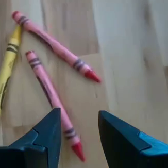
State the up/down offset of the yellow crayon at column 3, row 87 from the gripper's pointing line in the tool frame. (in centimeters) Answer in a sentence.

In the wrist camera image, the vertical offset of the yellow crayon at column 3, row 87 from the gripper's pointing line is 0.8 cm up.

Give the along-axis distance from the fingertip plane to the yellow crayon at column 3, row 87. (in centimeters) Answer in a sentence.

The gripper's remaining advance to be level with the yellow crayon at column 3, row 87 is 3.1 cm.

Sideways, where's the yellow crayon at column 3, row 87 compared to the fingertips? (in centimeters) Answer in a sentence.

Compared with the fingertips, the yellow crayon at column 3, row 87 sits off to the side by 6.4 cm left.

